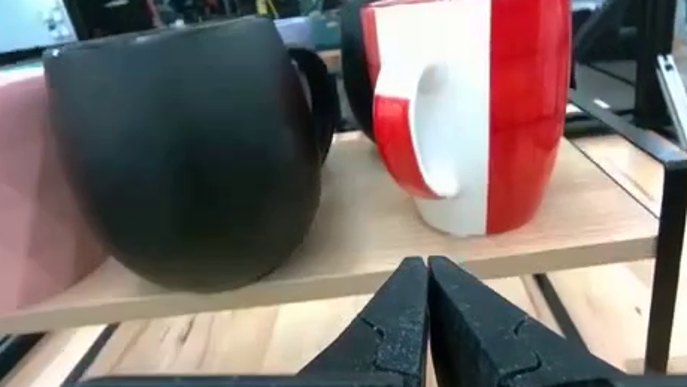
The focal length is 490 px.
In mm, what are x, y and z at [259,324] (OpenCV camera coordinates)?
(-80, 126, 472)

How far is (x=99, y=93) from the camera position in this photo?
0.170 meters

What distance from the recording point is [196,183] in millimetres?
181

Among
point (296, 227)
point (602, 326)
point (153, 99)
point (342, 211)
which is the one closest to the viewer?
point (153, 99)

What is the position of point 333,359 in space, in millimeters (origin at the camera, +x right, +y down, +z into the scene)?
(-1, 21, 62)

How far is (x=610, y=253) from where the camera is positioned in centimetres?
20.3

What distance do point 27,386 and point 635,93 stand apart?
2.798 feet

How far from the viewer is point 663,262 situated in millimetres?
200

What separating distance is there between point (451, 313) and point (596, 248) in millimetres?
154

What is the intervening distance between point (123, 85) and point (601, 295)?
1.325 feet

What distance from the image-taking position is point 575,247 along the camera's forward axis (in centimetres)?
20.3

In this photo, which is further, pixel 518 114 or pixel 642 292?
pixel 642 292

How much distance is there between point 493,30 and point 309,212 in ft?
0.360

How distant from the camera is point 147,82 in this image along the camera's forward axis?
0.167 meters

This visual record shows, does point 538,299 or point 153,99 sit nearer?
point 153,99

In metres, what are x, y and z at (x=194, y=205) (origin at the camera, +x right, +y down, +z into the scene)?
(-0.055, 0.004, 0.184)

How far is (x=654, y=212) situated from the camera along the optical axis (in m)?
0.211

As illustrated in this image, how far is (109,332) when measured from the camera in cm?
49.7

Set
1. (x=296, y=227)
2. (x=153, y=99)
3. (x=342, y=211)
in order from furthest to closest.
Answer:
(x=342, y=211), (x=296, y=227), (x=153, y=99)

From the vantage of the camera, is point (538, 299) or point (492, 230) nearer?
point (492, 230)

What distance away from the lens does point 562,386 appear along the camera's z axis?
0.044m

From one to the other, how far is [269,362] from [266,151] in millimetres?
279

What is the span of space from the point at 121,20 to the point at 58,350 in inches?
176.58
